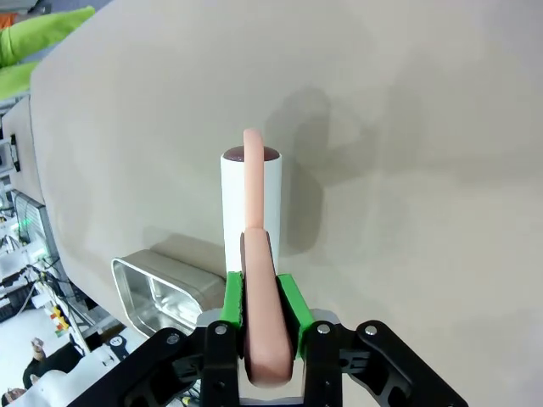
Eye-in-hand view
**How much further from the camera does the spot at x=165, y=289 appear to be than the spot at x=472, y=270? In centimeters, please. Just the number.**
23.3

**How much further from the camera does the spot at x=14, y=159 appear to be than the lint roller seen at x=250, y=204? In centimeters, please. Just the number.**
143.3

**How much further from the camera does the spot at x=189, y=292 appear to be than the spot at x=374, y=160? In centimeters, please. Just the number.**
8.5

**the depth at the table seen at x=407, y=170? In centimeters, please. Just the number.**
20.4

